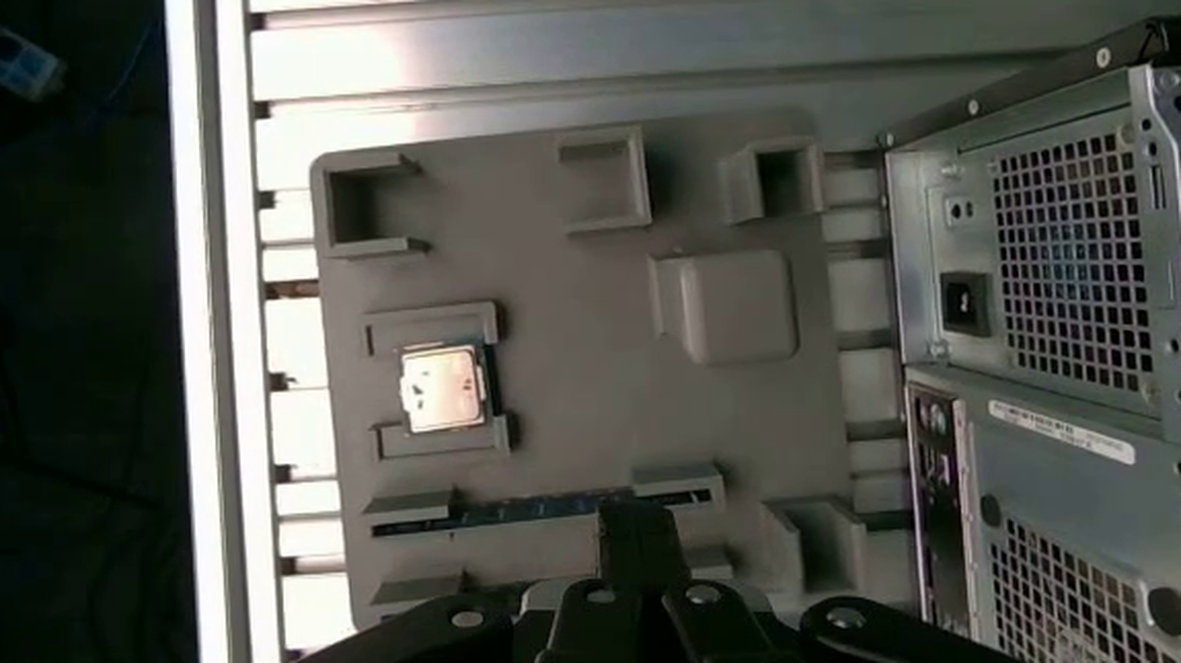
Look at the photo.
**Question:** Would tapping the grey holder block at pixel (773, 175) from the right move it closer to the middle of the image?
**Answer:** Yes

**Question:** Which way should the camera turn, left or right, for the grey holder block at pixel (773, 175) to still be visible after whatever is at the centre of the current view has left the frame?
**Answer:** Right

